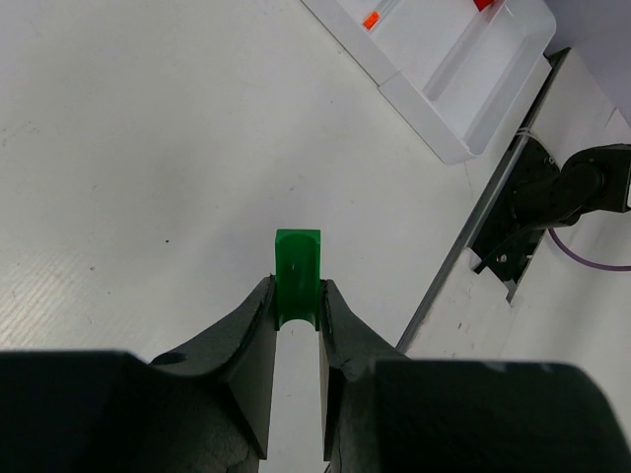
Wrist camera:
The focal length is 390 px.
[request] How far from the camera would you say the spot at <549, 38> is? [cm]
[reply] The spot at <549, 38> sits 50.3 centimetres from the camera.
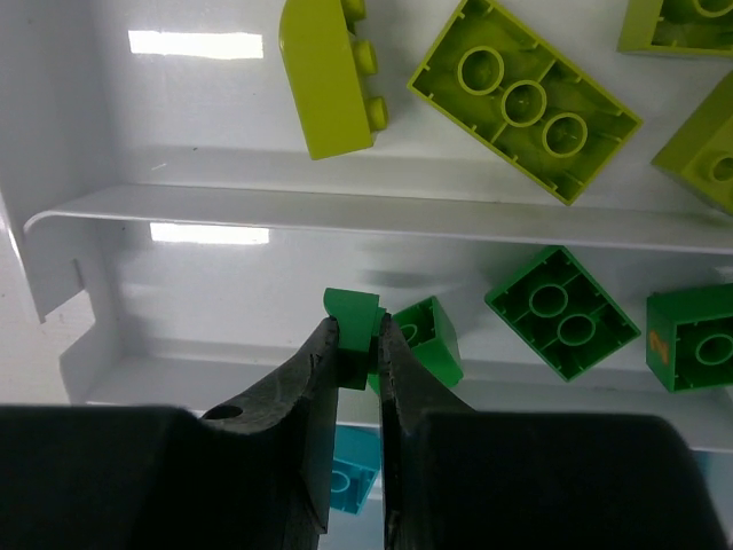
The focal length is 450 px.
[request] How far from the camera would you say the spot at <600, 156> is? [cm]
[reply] The spot at <600, 156> sits 13.7 centimetres from the camera.
